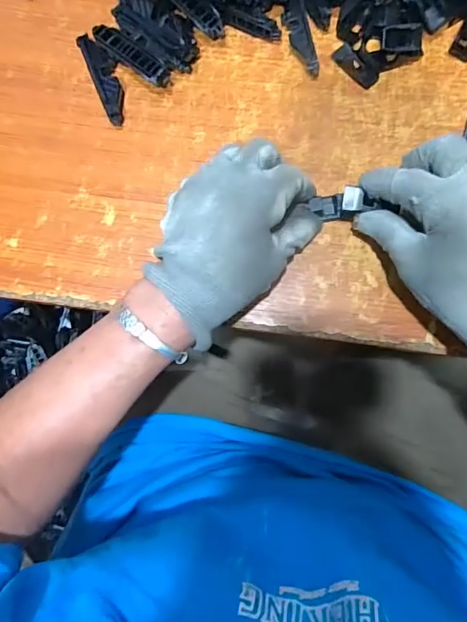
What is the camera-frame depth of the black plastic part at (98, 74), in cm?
35.6
